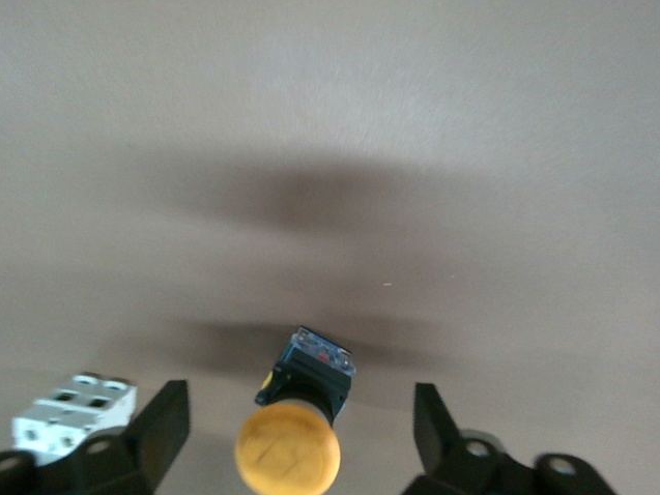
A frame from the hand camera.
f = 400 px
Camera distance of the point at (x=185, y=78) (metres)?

about 0.192 metres

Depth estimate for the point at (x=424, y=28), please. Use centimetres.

about 18.2 centimetres

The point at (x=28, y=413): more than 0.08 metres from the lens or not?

yes

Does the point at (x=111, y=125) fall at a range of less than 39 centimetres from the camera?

yes

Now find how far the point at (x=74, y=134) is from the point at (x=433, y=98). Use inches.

about 7.0 inches

